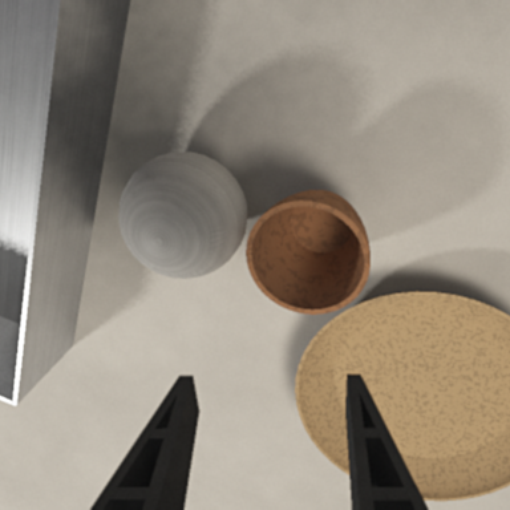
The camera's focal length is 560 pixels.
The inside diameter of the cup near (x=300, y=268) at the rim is 4.8 cm.
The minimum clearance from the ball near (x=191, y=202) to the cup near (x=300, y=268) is 0.6 cm.
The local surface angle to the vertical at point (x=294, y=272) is 14 deg.
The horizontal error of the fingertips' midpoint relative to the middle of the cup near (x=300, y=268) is 1.3 cm.
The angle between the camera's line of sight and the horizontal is 60 deg.
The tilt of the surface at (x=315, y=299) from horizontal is 83 deg.
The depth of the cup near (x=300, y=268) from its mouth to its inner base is 3.9 cm.
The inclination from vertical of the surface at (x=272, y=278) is 8 deg.
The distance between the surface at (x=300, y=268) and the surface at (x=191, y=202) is 6.7 cm.
